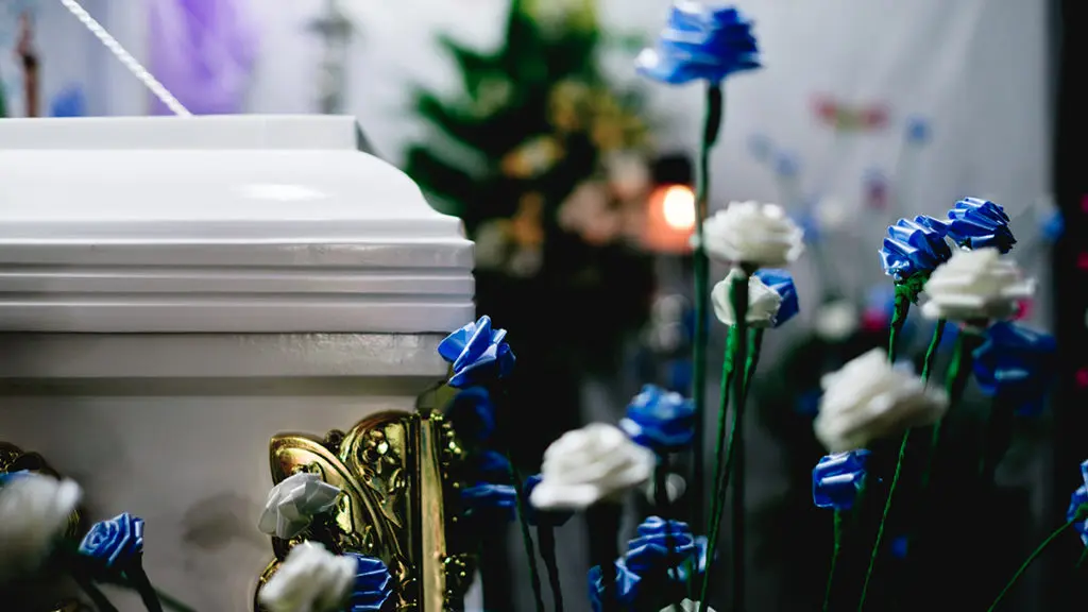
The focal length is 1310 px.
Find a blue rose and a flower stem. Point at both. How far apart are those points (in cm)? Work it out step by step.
Blue rose: pixel (1015, 364), depth ≈ 80.7 cm
Flower stem: pixel (700, 290), depth ≈ 85.1 cm
Gap across the image ≈ 19.4 cm
Depth gap = 85.1 - 80.7 = 4.4 cm
Distance = √(gap across the image² + depth gap²) = √(19.4² + 4.4²) = 19.9 cm
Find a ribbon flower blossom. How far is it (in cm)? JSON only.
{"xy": [976, 288], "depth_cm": 73.0}
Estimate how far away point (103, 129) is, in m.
1.09
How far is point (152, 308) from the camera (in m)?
0.97
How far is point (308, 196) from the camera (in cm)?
101.9
